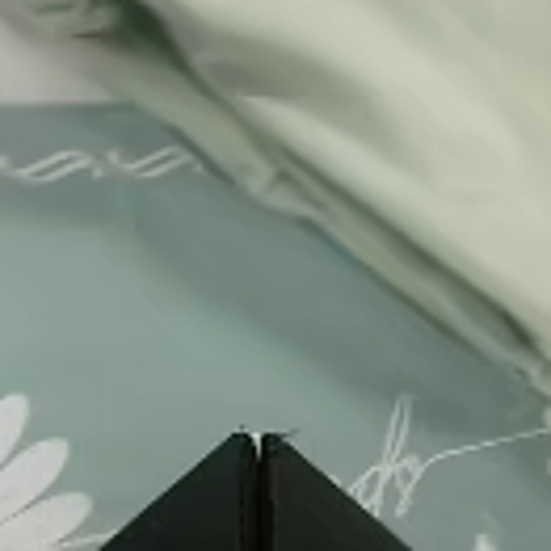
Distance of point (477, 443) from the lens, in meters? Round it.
0.39
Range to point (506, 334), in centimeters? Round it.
40
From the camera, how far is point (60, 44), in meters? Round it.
0.31
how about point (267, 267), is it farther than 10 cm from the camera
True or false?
True
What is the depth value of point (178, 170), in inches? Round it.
13
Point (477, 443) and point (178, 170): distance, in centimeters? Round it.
16
